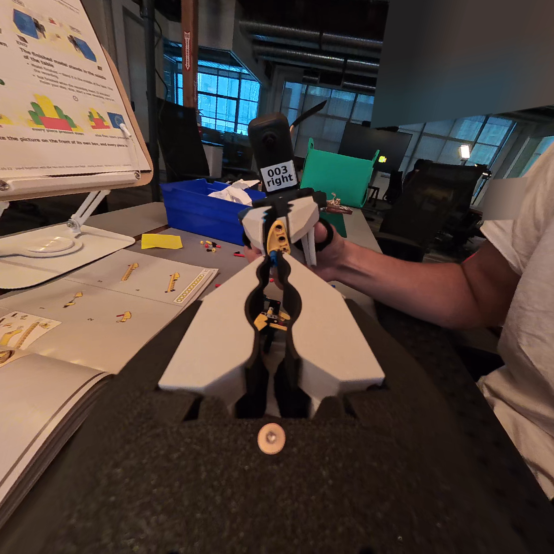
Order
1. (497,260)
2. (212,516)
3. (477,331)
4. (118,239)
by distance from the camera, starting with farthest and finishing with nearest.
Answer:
(118,239), (477,331), (497,260), (212,516)

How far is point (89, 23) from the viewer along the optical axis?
0.37 metres

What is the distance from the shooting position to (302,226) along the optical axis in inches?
6.60

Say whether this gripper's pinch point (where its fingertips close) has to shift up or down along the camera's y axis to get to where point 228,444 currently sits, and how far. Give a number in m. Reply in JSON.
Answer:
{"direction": "down", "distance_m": 0.049}

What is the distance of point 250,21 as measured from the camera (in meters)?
4.33

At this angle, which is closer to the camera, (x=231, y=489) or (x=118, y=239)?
(x=231, y=489)

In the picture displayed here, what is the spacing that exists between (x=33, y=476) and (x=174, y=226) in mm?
523

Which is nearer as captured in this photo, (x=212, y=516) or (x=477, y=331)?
(x=212, y=516)

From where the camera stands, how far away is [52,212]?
6.684ft

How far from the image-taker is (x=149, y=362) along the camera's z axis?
0.229 feet

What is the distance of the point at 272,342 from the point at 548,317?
291 mm

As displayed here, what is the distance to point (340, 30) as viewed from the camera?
401.7 centimetres

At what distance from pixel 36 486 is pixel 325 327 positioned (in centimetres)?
22.5

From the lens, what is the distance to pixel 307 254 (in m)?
0.21

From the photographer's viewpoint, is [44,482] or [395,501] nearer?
[395,501]

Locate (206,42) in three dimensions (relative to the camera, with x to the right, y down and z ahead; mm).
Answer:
(-1356, -4510, 4466)

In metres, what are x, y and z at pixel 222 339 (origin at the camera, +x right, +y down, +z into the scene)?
(-0.018, 0.021, 0.077)

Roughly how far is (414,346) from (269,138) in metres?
0.32

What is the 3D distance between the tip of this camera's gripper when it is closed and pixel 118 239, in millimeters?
466

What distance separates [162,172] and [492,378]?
512.1 centimetres

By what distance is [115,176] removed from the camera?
0.37 m

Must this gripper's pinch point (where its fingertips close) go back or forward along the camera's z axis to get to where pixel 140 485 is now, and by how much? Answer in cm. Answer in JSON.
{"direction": "back", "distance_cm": 10.9}

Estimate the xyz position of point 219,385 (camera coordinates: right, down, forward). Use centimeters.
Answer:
(-1.6, 3.0, 6.4)

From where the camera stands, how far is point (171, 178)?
49.16 inches

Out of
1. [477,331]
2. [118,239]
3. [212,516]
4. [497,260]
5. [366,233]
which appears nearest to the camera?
[212,516]

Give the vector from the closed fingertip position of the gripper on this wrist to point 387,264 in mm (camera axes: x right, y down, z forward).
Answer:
(165, -4, 196)

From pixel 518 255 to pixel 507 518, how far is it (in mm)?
258
